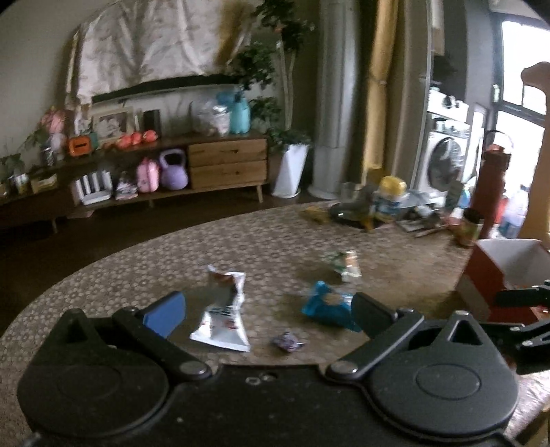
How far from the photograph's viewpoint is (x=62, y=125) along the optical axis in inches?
48.32

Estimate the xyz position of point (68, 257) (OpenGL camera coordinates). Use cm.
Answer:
(-120.8, -13.7, -118.0)

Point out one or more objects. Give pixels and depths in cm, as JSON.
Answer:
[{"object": "white foil packet", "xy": [222, 320], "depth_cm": 31.3}]

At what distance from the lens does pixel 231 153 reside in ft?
5.04

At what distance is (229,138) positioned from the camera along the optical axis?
1496 mm

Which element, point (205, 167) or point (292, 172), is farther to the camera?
point (292, 172)

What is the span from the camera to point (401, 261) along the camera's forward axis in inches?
18.42

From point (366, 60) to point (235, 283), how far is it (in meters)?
1.68

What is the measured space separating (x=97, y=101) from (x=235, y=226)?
5.200 ft

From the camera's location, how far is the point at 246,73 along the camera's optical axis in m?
1.41

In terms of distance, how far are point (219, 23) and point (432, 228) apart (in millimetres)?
1701

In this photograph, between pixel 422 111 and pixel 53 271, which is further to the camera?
pixel 422 111

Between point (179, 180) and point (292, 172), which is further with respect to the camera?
point (292, 172)

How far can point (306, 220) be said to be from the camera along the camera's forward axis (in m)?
0.60

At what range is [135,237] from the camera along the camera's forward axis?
4.514 feet

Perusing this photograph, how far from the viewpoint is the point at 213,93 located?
5.246 feet

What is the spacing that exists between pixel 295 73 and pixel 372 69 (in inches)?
20.97

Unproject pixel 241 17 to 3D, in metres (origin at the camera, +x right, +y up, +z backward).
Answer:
(-0.196, 1.460, -1.266)
